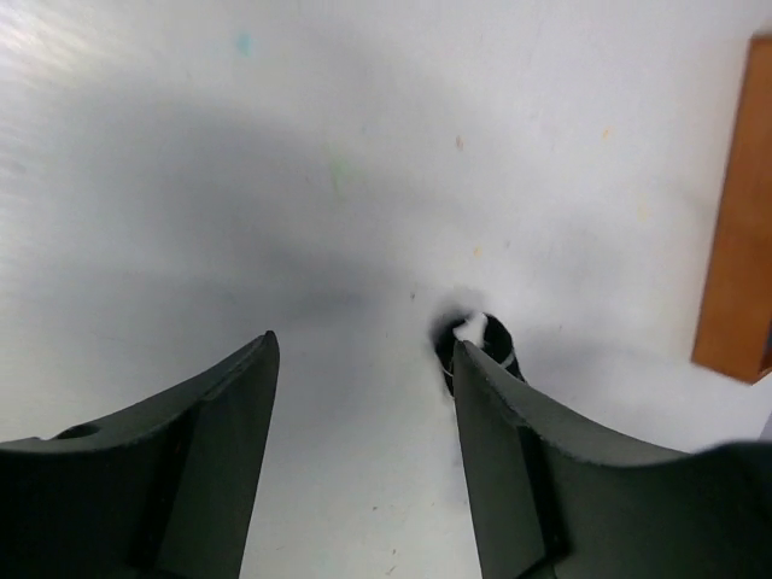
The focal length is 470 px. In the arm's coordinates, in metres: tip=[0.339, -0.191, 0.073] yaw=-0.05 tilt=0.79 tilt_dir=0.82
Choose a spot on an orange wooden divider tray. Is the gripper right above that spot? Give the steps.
Orange wooden divider tray: at (736, 316)
Going straight down, the gripper lands at: (289, 295)
Offset right in the picture ≈ 0.357 m
Offset up in the picture ≈ -0.067 m
Picture right, in the arm's axes = (cos(yaw), sin(yaw)) = (cos(-0.05), sin(-0.05)) = (0.999, -0.050)
Picture up, in the arm's axes = (-sin(yaw), cos(yaw)) = (0.050, 0.999)
Move = offset right · picture right + offset up · picture up = 0.357 · (0.999, -0.050) + (-0.067) · (0.050, 0.999) = (0.353, -0.085) m
Target = tip + move = (0.339, -0.191) + (0.353, -0.085) = (0.692, -0.276) m
Length of the move = √(0.353² + (-0.085)²) = 0.363 m
Lined up (within 0.02 m)? 0.363 ≥ 0.02, so no
